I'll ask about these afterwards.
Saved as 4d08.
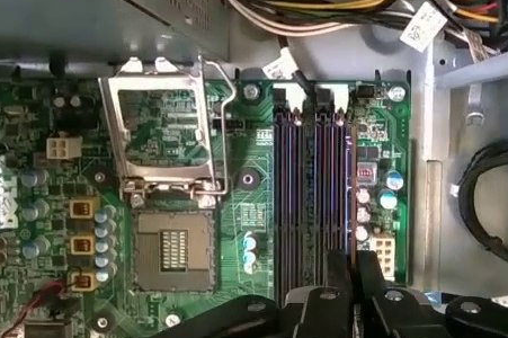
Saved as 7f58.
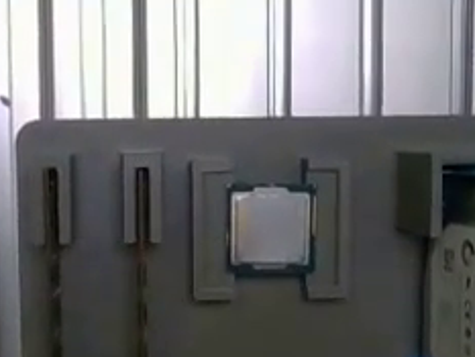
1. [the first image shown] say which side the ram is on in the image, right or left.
Right.
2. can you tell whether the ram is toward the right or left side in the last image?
Left.
